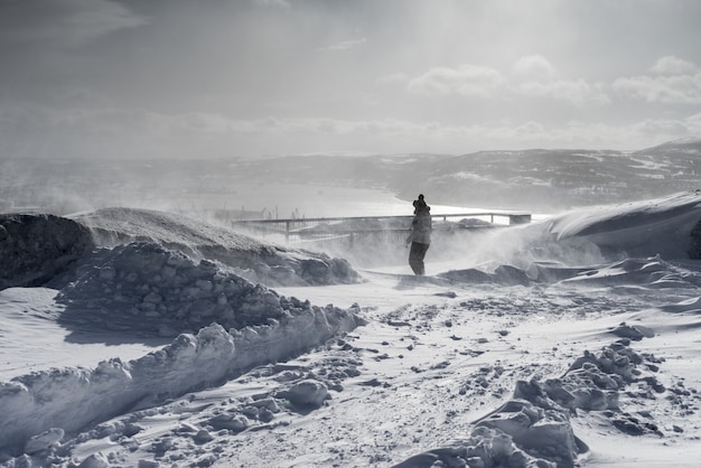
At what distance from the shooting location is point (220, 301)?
6066 millimetres

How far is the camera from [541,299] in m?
8.95

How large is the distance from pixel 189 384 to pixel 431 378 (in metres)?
2.02

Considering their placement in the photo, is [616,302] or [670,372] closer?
[670,372]

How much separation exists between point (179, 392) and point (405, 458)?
2.02 meters

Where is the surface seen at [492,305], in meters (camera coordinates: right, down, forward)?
(2.17, 1.09, 8.34)

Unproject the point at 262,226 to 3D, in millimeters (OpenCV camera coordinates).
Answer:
(-2664, -221, 16516)

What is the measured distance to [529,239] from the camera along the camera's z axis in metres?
16.2

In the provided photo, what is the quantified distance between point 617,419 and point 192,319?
4142 mm

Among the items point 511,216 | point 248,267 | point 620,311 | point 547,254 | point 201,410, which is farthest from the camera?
point 511,216

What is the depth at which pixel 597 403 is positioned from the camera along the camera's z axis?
3.83 meters

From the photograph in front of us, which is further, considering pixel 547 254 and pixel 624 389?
pixel 547 254

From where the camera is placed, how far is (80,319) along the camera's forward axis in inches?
218

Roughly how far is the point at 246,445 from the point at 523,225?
15.7m

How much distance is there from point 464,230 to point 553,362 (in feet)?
44.7

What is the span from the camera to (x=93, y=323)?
18.2 ft

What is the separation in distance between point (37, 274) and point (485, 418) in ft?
23.9

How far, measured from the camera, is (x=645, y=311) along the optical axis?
6840 mm

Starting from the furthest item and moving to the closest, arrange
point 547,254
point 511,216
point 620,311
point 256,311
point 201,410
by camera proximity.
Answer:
point 511,216, point 547,254, point 620,311, point 256,311, point 201,410

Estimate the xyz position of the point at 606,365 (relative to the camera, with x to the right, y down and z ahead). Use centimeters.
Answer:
(210, 108, 448)

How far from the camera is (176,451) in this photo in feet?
10.8

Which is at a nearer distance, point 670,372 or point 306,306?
point 670,372

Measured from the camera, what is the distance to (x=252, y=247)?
10.5 meters
